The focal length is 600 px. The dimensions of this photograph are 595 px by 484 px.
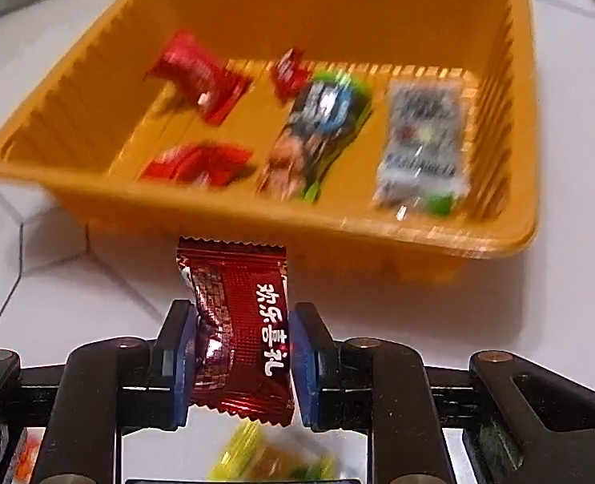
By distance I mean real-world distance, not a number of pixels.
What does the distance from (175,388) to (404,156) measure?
9.11 inches

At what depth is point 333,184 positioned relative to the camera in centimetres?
32.9

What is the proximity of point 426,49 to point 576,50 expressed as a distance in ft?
0.370

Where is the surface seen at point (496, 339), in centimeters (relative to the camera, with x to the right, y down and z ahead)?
(9.0, 4.5, 25.9)

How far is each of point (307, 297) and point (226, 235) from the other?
50 mm

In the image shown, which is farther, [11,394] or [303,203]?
[303,203]

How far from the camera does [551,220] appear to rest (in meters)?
0.293

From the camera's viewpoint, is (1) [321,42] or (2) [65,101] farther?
(1) [321,42]

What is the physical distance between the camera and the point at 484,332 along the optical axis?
26.2 cm

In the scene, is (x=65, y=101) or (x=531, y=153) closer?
(x=531, y=153)

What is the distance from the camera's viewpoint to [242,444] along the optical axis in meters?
0.237

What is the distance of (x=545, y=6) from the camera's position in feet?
1.351

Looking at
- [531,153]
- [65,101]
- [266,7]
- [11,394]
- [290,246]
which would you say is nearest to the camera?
[11,394]

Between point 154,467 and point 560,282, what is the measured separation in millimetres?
205

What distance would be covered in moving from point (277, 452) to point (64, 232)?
195 mm

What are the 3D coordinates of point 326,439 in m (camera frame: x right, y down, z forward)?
(0.013, 0.084, 0.244)

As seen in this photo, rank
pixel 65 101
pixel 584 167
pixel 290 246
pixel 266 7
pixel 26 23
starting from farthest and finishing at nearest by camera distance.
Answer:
pixel 26 23 → pixel 266 7 → pixel 65 101 → pixel 584 167 → pixel 290 246

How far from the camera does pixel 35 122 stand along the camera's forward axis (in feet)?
1.030

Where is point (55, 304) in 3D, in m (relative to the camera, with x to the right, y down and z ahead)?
(-0.132, 0.036, 0.309)

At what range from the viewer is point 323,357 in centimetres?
10.3

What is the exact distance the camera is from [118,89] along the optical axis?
1.225 ft

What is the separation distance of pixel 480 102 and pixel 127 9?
0.244 meters

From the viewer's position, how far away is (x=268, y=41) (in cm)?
40.1
